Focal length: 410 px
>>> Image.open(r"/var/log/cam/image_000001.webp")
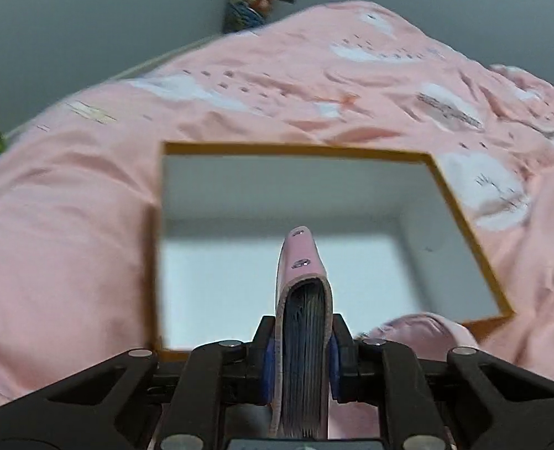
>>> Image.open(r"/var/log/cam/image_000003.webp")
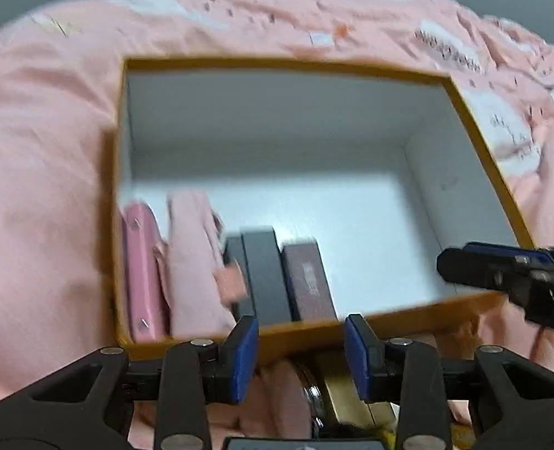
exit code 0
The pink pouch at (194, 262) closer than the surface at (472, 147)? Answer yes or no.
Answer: yes
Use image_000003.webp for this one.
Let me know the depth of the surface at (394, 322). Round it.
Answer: It's about 25 cm away.
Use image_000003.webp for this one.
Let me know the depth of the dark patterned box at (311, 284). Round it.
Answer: It's 25 cm away.
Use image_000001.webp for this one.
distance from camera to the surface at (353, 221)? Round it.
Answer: I'd say 50 cm.
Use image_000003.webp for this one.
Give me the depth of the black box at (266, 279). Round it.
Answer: That's 25 cm.
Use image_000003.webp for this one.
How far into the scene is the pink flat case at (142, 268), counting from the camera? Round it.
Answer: Estimated at 24 cm.
